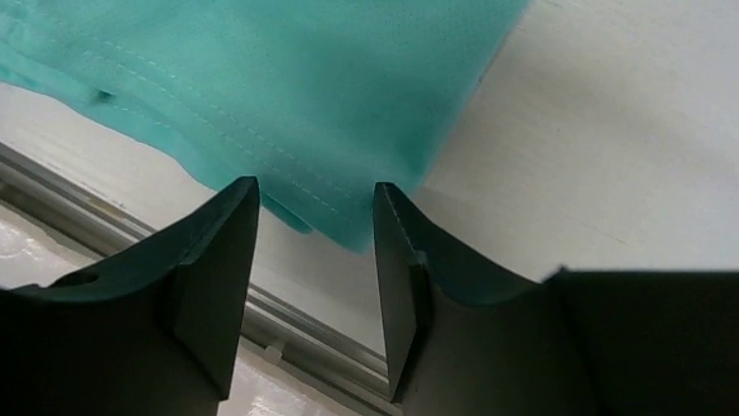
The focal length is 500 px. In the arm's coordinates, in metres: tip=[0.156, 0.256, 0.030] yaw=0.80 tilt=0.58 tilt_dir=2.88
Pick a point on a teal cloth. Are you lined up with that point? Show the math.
Teal cloth: pixel (279, 5)
Where the gripper would land: (330, 174)
Error right in the picture ≈ -0.016 m
Error up in the picture ≈ 0.053 m
Picture right, in the arm's axes = (cos(yaw), sin(yaw)) = (cos(0.80), sin(0.80)) = (0.697, 0.717)
Picture up, in the arm's axes = (-sin(yaw), cos(yaw)) = (-0.717, 0.697)
Move = error right × picture right + error up × picture up = -0.016 × (0.697, 0.717) + 0.053 × (-0.717, 0.697) = (-0.049, 0.025) m
Goal = tip + move = (0.156, 0.256) + (-0.049, 0.025) = (0.107, 0.281) m
Distance to move = √((-0.049)² + 0.025²) = 0.055 m
Lined up (within 0.02 m)? 0.055 ≥ 0.02, so no
